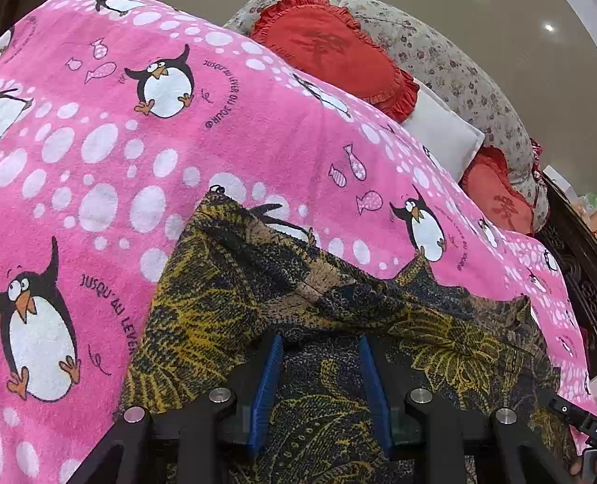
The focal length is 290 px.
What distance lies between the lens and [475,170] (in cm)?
75.2

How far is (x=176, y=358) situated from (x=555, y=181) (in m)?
1.594

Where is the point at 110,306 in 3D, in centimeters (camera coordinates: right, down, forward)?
(-6.9, 2.1, 8.8)

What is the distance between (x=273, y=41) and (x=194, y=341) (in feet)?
2.287

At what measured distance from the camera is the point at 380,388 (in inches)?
3.18

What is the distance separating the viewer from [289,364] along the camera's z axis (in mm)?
109

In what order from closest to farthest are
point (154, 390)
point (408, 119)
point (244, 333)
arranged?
1. point (154, 390)
2. point (244, 333)
3. point (408, 119)

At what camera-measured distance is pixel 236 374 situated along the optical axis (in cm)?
8.6

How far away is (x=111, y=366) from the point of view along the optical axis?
7.9cm

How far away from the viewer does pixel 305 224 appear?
142 mm

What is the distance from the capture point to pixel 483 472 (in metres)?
0.049

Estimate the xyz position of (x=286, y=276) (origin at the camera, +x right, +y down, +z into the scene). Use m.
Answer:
(-0.005, 0.014, 0.121)

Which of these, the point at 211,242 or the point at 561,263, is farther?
the point at 561,263

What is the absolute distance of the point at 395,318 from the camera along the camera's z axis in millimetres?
127

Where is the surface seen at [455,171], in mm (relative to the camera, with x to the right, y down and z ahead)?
(435, -207, 713)

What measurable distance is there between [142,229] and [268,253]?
2.13 inches

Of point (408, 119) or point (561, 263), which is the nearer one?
point (408, 119)

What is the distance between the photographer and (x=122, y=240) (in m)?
0.100

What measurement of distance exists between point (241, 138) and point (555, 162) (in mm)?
1609

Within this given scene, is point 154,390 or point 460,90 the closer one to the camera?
point 154,390

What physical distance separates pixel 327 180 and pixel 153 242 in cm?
9.6

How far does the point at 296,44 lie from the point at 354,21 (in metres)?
0.214

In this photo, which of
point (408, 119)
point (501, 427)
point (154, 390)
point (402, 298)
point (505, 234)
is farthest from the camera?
point (408, 119)
